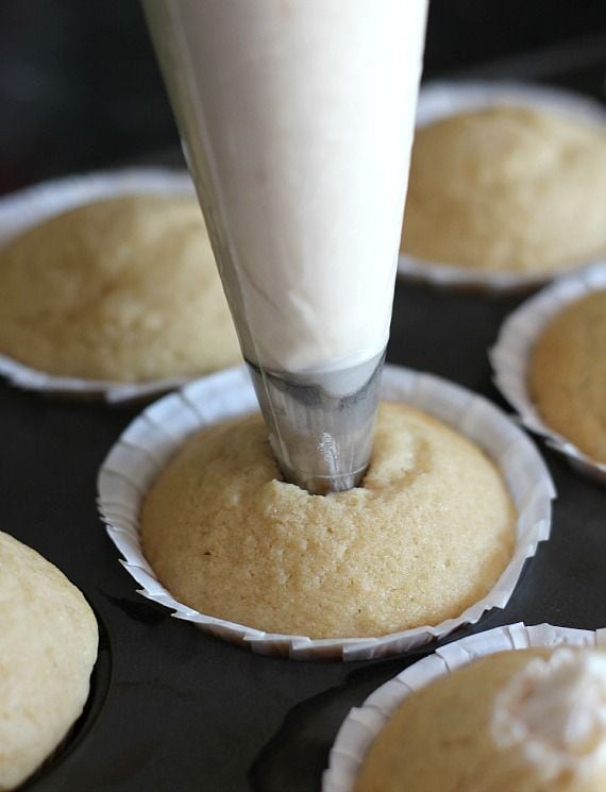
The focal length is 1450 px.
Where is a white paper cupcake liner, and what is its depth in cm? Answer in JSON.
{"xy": [238, 401], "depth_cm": 27.0}
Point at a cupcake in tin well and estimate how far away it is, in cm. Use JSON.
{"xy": [327, 544], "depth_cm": 22.5}
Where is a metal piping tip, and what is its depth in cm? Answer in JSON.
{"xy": [321, 423], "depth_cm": 21.8}
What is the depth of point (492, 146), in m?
0.32
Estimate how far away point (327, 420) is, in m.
0.22
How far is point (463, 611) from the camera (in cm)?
22.6
